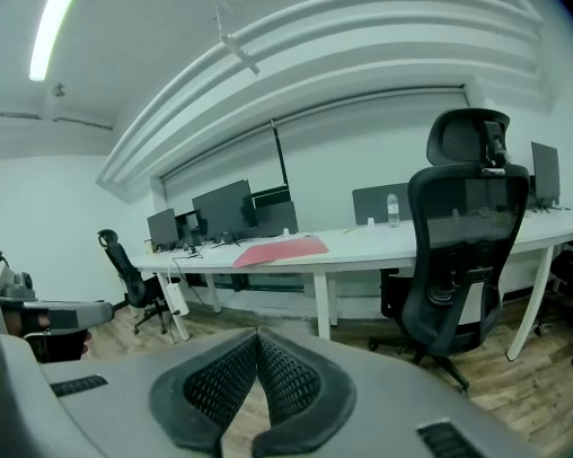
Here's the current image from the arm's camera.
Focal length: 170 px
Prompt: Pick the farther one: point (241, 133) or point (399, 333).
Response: point (241, 133)

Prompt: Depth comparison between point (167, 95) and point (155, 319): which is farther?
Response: point (155, 319)

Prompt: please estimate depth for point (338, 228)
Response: 145 centimetres

